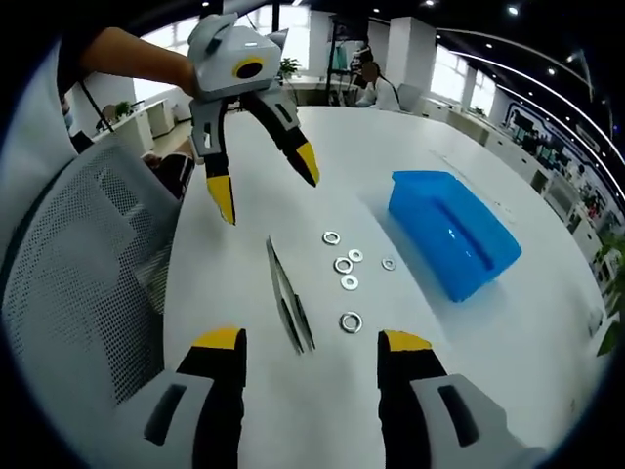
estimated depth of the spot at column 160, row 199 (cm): 23
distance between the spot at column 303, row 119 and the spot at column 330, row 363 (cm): 61
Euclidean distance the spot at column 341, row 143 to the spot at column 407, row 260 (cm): 32
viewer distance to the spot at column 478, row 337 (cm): 14
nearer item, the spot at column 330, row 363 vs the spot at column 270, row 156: spot at column 330, row 363
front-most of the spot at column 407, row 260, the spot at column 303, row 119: spot at column 407, row 260
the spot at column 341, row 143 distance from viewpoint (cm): 42
